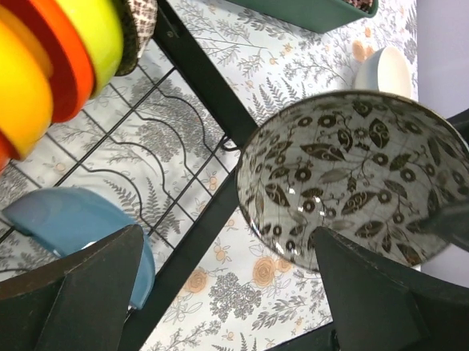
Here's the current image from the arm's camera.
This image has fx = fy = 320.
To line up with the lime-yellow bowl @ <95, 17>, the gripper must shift left.
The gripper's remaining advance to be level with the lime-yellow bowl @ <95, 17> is 12.2 centimetres.
